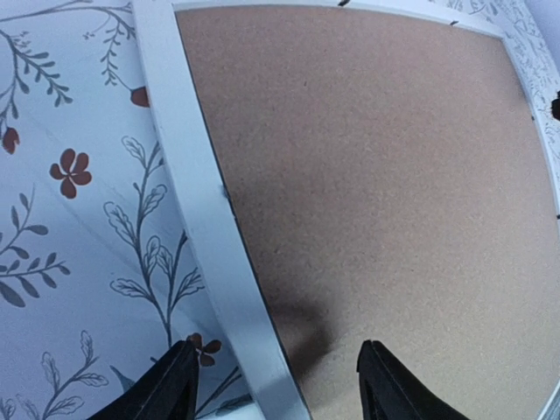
How much distance separates the camera from the point at (37,313)? Measure in mm. Leave out the unit.

77

Depth estimate for the point at (234,348), please. Measure in mm. Leave out the unit.

89

How far does the camera sit from the point at (469,108)? Measure in mm. Leave out the unit.

157

